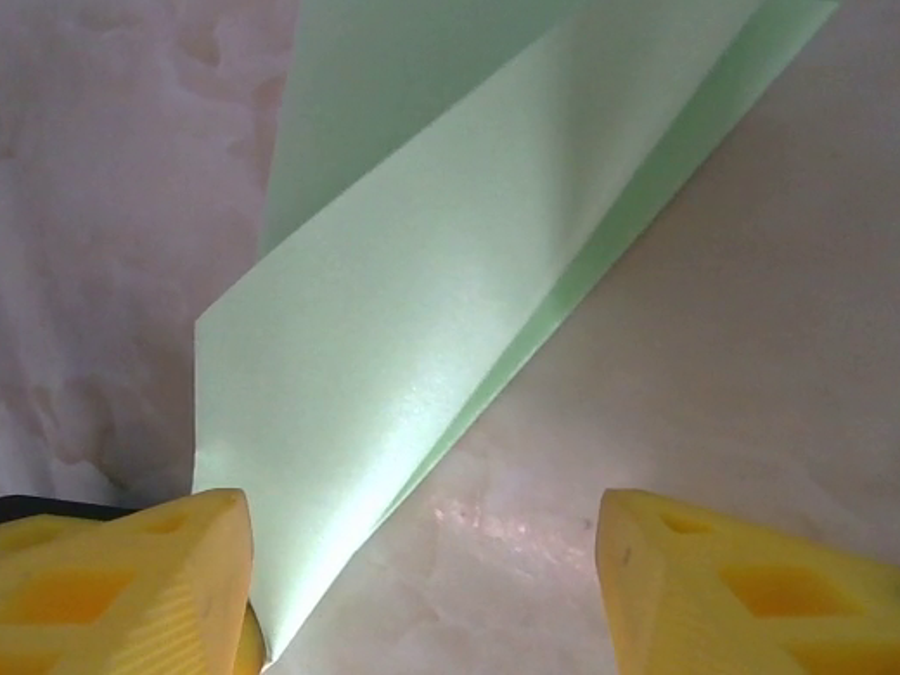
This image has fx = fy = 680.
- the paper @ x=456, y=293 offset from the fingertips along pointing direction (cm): 3.0
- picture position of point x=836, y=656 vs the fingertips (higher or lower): lower
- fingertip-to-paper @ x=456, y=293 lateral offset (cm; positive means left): -0.5
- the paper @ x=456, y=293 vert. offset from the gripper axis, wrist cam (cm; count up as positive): 2.0
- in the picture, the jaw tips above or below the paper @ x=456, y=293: below
